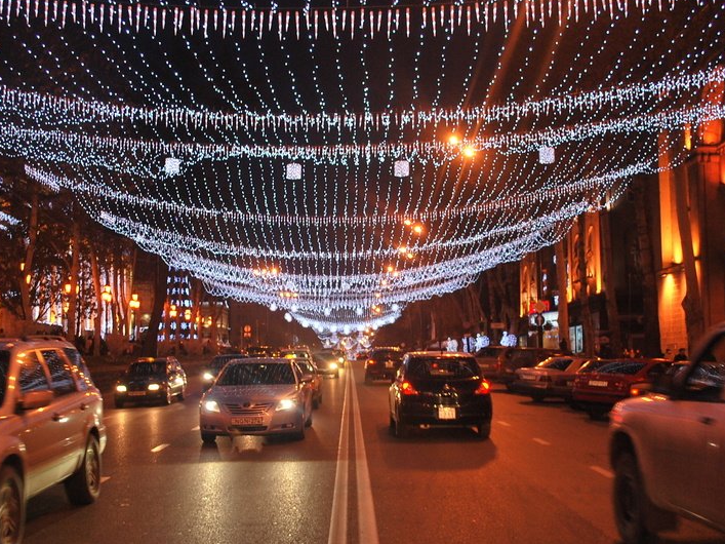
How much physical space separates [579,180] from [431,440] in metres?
22.9

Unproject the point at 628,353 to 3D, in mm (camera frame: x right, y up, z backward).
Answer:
(11755, -3619, -38972)

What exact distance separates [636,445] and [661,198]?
34.3 m

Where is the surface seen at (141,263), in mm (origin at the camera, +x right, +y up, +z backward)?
(-15823, 614, -62426)

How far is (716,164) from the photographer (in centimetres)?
3462

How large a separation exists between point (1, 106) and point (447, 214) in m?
20.7

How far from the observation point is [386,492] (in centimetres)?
1039

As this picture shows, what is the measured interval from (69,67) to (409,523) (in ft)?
73.0

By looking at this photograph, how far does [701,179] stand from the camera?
3481 centimetres

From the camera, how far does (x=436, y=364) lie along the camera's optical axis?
1684 centimetres

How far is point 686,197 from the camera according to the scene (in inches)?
1326

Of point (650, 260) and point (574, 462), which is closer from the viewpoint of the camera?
point (574, 462)

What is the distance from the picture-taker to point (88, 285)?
225ft

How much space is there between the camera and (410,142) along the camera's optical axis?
25.9 m

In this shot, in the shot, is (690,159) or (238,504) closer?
(238,504)

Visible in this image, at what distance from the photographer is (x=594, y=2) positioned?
55.6 ft

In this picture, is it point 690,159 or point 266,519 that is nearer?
point 266,519

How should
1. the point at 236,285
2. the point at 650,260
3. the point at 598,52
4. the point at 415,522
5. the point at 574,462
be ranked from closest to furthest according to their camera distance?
the point at 415,522
the point at 574,462
the point at 598,52
the point at 650,260
the point at 236,285

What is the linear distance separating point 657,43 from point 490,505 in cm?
1667

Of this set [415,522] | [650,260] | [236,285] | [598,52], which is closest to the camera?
[415,522]

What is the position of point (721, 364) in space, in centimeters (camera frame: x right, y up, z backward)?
(264, -69, -649)

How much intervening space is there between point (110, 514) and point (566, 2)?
1241 cm

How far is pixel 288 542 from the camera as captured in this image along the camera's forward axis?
7.75 m
